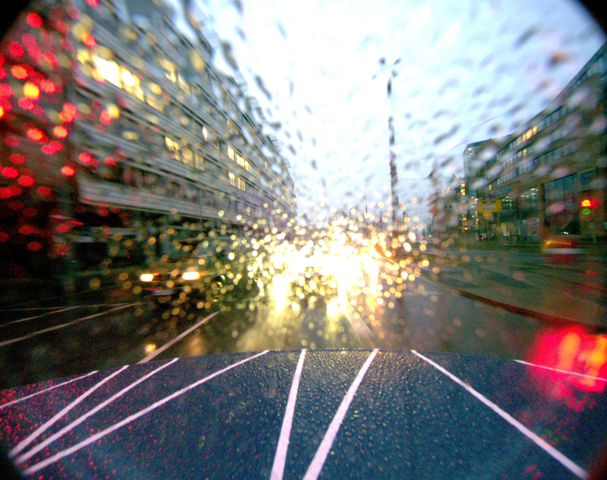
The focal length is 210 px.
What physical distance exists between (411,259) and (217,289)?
1445cm

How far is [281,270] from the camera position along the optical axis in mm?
13222

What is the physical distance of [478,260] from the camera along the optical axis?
1433 centimetres

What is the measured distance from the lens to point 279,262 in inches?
509

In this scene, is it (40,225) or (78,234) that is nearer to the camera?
(78,234)

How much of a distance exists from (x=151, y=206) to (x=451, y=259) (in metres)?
22.4

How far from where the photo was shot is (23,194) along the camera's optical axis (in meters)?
10.9

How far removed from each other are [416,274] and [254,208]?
27.3m

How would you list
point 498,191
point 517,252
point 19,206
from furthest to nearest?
point 498,191, point 517,252, point 19,206

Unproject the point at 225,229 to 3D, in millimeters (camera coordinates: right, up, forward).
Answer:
(-9934, 1663, 26650)

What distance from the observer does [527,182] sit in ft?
141

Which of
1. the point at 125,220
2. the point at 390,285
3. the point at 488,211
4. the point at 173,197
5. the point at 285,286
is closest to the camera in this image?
the point at 390,285

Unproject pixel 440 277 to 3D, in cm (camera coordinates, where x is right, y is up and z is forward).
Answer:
(535, -139, 841)

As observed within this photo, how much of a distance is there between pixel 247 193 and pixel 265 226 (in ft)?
27.0

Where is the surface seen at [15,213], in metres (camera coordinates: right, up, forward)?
(-17.96, 1.78, 13.23)

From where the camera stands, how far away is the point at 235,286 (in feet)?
22.6

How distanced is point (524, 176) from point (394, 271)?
54777 mm

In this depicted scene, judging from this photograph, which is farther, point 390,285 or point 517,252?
point 517,252

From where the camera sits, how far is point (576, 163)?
3287 cm

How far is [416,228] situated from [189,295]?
5999cm

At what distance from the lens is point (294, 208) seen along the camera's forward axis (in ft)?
226

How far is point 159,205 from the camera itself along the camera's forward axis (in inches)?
634

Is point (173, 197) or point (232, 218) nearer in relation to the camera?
point (173, 197)
